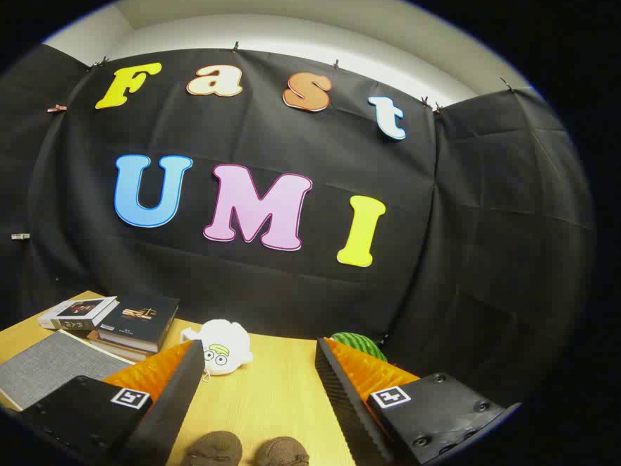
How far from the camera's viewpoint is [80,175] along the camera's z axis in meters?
0.57

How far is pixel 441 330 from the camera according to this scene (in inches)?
30.23

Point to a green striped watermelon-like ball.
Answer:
(360, 344)

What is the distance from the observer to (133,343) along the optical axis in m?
0.34

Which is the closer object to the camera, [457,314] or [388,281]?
[457,314]

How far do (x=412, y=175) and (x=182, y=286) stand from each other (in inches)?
44.97

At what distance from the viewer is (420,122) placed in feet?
3.38

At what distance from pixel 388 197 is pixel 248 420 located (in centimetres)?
101.1

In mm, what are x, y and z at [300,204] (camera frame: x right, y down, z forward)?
(-34, -124, 861)

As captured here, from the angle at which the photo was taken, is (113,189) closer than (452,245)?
Yes

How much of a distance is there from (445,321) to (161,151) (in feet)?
4.46

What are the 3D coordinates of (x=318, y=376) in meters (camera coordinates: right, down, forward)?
(0.044, 0.454, 0.529)

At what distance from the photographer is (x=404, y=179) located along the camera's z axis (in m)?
0.99

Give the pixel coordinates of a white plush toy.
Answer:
(223,347)

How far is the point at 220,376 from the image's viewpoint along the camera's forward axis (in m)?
0.44

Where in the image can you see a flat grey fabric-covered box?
(46, 366)

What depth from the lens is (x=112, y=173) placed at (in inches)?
24.90

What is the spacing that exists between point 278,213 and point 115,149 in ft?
2.46

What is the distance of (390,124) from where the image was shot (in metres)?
0.97

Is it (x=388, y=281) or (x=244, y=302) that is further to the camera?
(x=388, y=281)
